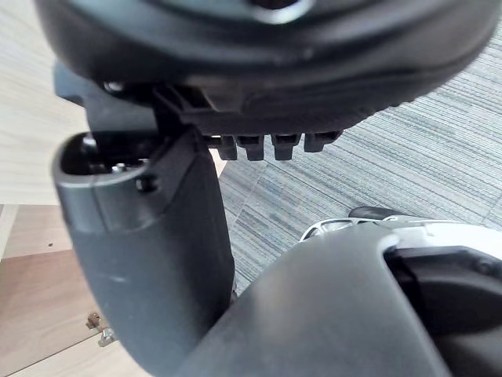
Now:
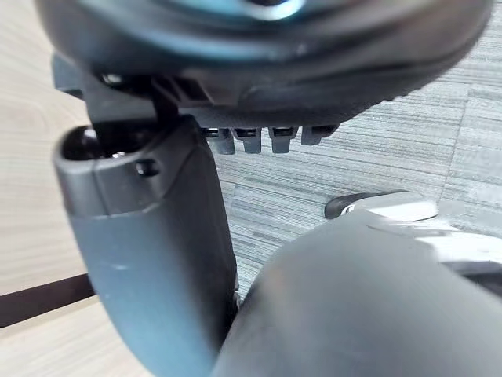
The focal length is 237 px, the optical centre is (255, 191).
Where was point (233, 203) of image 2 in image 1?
[259, 181]
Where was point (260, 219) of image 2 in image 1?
[282, 204]
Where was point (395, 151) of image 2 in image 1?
[442, 177]
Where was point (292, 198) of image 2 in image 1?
[319, 193]
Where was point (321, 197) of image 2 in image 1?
[349, 201]
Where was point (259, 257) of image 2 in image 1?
[269, 239]
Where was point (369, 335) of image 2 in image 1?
out of view
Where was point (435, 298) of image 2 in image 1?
out of view
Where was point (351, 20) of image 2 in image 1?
moved
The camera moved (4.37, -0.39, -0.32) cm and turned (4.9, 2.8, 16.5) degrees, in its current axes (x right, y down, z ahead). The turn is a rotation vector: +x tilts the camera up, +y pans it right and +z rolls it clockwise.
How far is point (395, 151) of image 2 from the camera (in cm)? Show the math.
In image 1: (442, 177)
Lens distortion: small
Without the rotation = (442, 177) rotated by (-4.9, -2.8, -16.5) degrees = (414, 149)
Shift in x = 414 - 395 = 19 px
Pixels from centre = 414 - 255 = 159 px
Depth = (focal length * move right - pixels from centre * move ahead) / shift = (237 * 4.37 - 159 * (-0.32)) / 19 = (1035.69 - (-50.88)) / 19 = 1086.57 / 19 = 57.2 cm
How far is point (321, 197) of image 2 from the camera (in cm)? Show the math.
In image 1: (349, 201)
Lens distortion: small
Without the rotation = (349, 201) rotated by (-4.9, -2.8, -16.5) degrees = (338, 196)
Shift in x = 338 - 321 = 17 px
Pixels from centre = 338 - 255 = 83 px
Depth = (focal length * move right - pixels from centre * move ahead) / shift = (237 * 4.37 - 83 * (-0.32)) / 17 = (1035.69 - (-26.56)) / 17 = 1062.25 / 17 = 62.5 cm
